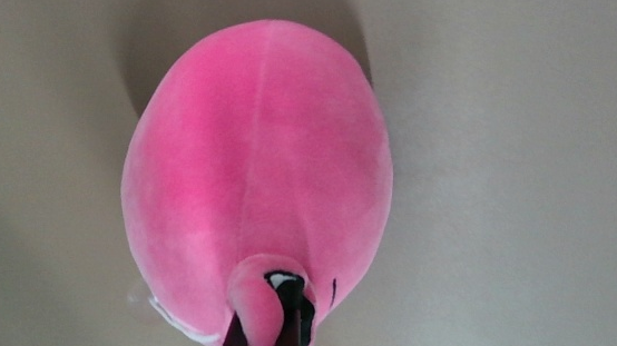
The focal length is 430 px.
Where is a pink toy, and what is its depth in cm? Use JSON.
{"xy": [258, 165], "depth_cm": 16.2}
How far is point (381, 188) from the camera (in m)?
0.190
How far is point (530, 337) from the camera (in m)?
0.368
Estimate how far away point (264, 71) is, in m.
0.173
